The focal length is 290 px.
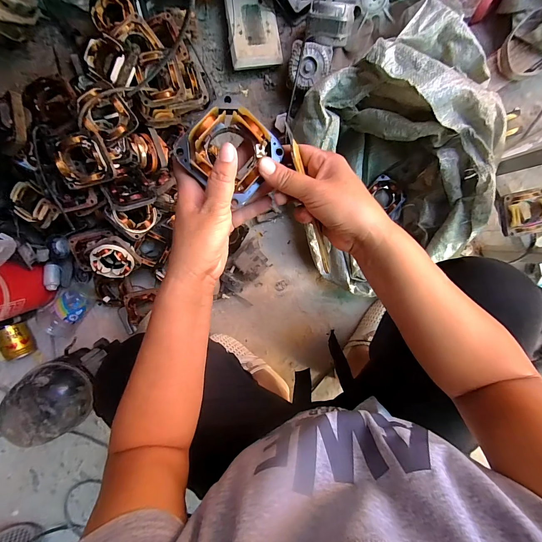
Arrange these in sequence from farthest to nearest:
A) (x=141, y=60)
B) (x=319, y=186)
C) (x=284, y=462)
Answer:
(x=141, y=60) > (x=319, y=186) > (x=284, y=462)

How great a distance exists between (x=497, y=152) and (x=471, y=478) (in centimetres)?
53.2

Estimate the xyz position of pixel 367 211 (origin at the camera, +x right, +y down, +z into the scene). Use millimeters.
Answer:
(86, -52, 256)

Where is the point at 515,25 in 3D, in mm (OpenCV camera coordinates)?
(491, -493, 581)

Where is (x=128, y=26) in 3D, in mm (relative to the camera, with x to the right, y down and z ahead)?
(-251, -429, 508)

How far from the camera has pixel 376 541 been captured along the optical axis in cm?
15.3

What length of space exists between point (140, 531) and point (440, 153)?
0.645 meters

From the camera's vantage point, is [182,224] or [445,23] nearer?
[182,224]

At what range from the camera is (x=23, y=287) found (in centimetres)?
61.5

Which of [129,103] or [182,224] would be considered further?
[129,103]

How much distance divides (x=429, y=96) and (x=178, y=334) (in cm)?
50.3

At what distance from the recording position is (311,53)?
563 millimetres

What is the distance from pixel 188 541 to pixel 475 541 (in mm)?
168

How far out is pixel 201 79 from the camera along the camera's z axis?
604 mm

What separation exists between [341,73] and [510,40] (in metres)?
0.380

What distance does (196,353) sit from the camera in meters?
0.302

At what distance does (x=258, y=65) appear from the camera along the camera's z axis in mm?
610

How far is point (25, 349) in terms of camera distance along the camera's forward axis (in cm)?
68.5

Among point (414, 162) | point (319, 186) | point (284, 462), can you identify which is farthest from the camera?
point (414, 162)

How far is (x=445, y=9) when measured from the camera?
512 millimetres

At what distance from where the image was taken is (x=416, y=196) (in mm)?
665

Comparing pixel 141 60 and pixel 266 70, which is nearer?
pixel 141 60

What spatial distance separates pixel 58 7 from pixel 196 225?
699mm
